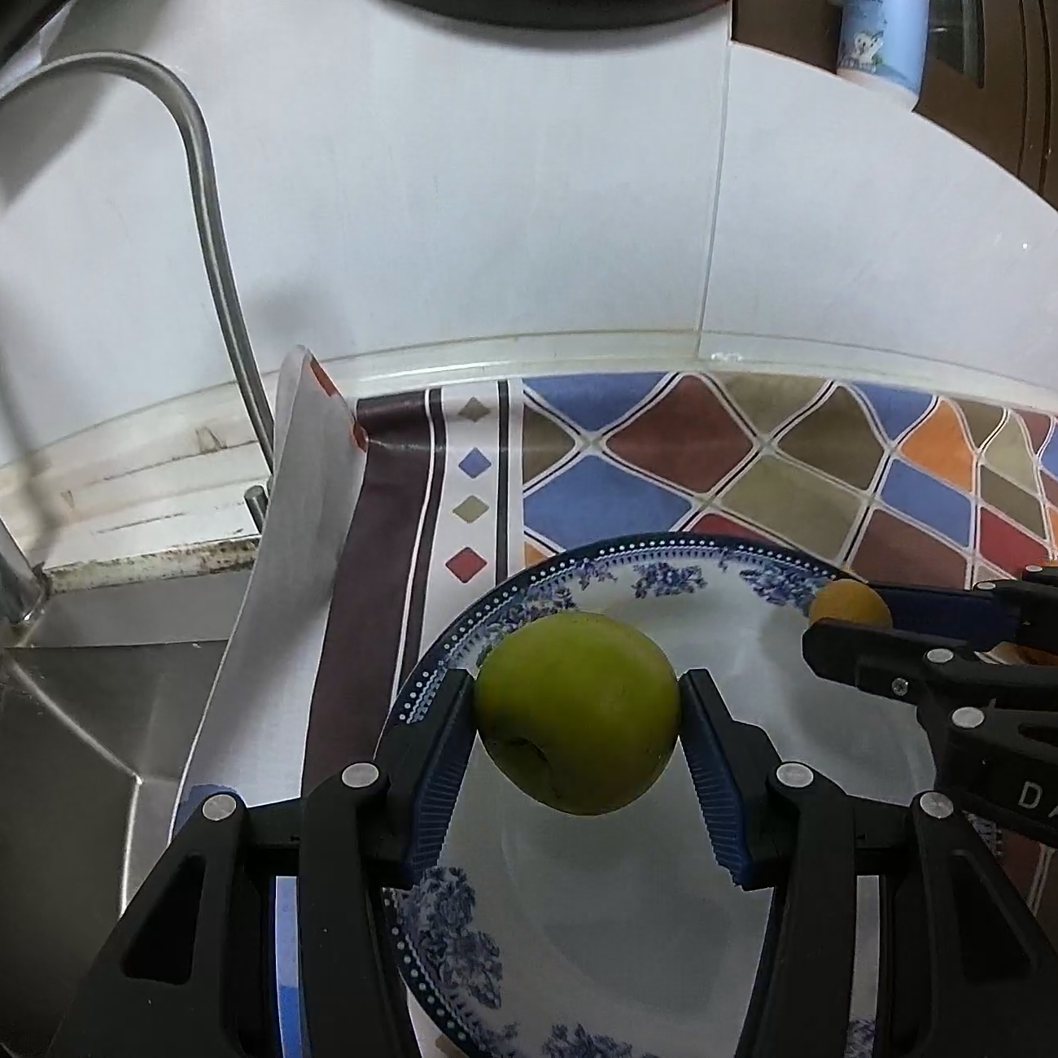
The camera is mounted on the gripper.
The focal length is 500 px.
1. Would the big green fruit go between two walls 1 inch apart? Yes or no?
no
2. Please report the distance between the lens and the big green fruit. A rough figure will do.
4 inches
